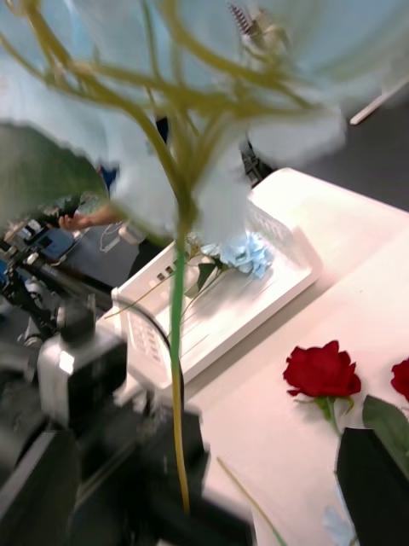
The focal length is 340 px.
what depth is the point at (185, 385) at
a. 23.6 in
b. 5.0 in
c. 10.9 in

a

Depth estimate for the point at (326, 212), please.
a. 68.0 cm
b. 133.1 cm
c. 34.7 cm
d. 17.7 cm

a

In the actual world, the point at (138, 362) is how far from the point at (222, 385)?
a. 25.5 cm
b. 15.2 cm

b

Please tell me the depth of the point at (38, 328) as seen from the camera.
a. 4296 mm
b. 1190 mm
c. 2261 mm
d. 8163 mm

b

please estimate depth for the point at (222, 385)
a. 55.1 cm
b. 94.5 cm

a

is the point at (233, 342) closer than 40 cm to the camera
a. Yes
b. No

b

